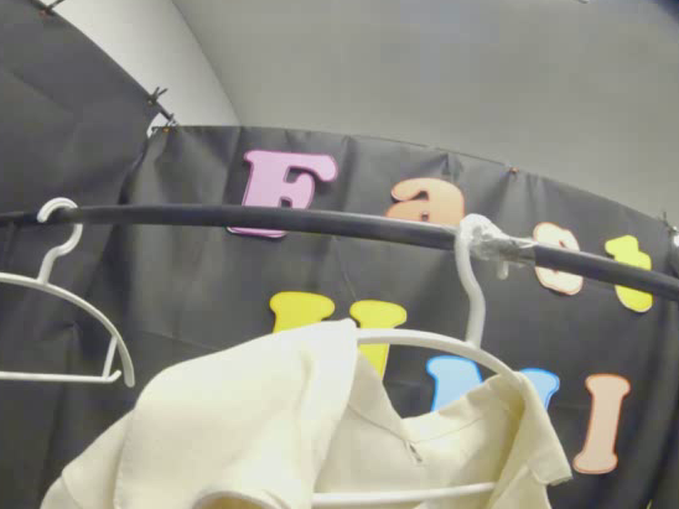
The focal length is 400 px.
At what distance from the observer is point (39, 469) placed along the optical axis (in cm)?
61.6

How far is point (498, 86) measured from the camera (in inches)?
87.03

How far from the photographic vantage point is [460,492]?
7.97 inches

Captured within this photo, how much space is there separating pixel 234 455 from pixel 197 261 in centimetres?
95.4

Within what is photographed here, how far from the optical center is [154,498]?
0.322ft

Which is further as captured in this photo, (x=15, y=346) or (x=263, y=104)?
(x=263, y=104)

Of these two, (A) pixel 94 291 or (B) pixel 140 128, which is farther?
(B) pixel 140 128

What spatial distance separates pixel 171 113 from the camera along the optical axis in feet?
4.668

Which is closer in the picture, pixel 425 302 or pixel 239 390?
pixel 239 390

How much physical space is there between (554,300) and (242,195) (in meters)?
0.941

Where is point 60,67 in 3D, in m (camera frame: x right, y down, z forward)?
(-0.729, -0.694, 0.833)

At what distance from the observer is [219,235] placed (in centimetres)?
104.2

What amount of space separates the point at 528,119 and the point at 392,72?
95.0 centimetres

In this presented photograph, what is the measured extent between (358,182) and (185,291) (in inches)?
24.33

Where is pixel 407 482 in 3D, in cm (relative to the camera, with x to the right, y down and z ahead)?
(4.6, 14.0, 18.7)

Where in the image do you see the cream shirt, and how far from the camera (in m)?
[217, 442], 0.116 m

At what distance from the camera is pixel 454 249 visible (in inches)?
10.52

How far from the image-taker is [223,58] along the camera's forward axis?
239.3cm
